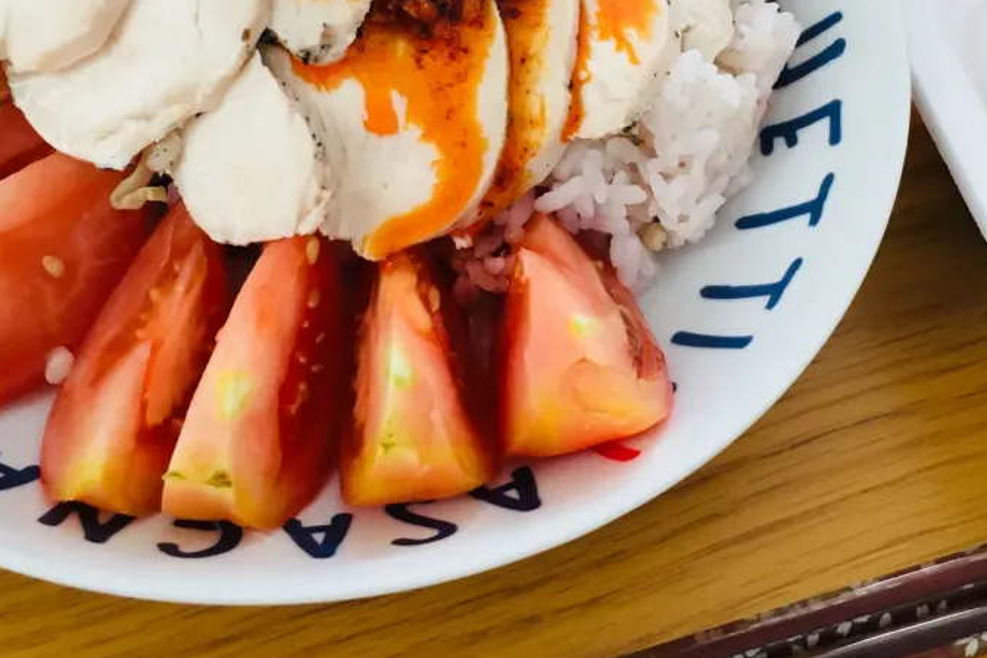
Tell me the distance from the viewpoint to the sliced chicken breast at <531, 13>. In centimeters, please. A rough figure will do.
38
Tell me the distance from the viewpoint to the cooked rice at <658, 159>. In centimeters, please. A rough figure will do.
40
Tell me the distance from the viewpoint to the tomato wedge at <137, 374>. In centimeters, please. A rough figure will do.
35
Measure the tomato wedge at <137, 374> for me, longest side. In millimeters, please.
57
